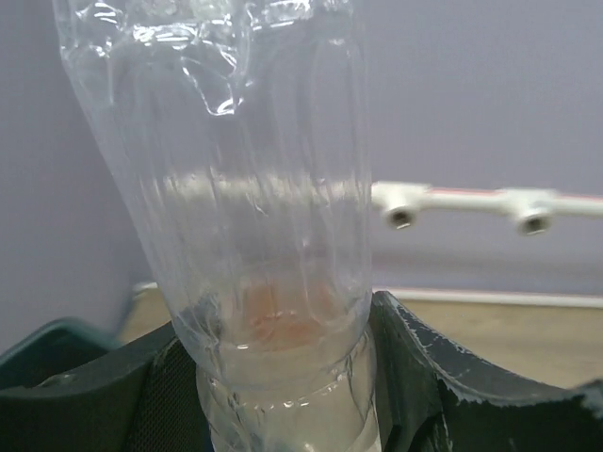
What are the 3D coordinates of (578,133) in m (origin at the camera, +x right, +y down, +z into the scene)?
(0.446, -0.149, 0.628)

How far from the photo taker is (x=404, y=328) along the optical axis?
0.103 m

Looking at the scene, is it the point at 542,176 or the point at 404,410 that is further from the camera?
the point at 542,176

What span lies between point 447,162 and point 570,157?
20.4cm

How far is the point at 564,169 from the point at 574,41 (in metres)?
0.210

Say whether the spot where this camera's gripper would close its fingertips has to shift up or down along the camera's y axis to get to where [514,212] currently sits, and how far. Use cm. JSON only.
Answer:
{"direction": "up", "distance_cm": 4.1}

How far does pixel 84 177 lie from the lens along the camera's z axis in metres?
0.732

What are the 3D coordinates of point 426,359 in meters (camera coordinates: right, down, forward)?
(0.026, 0.028, 0.083)

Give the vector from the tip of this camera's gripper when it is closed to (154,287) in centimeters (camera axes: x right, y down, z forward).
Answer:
(-31.7, 10.8, 74.3)

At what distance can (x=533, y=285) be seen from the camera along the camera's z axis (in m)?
0.846

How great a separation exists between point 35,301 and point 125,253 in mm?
242

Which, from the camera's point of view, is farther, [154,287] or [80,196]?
[154,287]

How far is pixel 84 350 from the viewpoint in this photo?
0.394 meters

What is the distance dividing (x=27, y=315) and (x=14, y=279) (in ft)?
0.210

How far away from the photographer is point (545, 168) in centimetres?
66.7

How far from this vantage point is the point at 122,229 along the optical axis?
32.39 inches

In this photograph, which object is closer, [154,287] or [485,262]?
[485,262]

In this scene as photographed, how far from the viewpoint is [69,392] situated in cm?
6.3

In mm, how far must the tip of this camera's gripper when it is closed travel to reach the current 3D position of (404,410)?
63

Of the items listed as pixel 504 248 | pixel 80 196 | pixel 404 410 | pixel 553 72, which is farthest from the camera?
pixel 504 248

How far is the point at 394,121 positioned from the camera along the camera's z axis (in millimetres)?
644

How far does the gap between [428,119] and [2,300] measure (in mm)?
670

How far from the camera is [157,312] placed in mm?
838

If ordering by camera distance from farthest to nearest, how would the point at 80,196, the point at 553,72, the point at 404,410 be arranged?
1. the point at 80,196
2. the point at 553,72
3. the point at 404,410

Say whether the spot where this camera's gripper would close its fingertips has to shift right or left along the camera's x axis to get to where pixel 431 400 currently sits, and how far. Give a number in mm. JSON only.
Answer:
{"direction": "right", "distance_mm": 23}

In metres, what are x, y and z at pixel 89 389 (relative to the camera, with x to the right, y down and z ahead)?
(-0.034, 0.026, 0.065)

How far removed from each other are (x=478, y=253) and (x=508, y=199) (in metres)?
0.384
